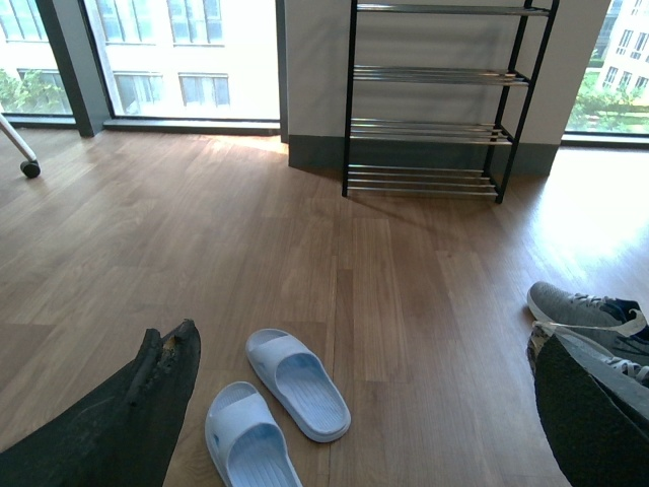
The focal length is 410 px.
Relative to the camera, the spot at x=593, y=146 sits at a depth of 1.7 metres.
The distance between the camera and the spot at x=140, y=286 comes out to 0.9 metres.
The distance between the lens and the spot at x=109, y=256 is 1.0 metres.
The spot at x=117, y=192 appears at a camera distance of 1.3 metres.
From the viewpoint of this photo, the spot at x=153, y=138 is 1.8 metres away.
